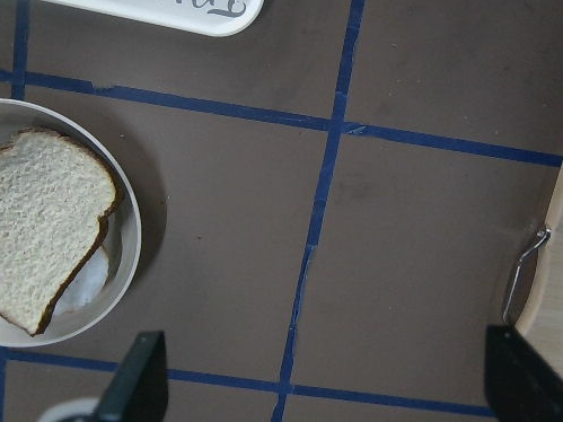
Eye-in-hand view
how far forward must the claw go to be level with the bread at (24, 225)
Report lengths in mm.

Roughly 232 millimeters ahead of the tips.

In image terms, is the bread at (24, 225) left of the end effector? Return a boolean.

True

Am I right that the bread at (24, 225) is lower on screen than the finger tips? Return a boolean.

False.

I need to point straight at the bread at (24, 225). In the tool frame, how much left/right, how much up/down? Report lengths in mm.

Move the gripper 207 millimeters left and 24 millimeters down.

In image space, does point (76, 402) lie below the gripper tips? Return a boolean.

True.

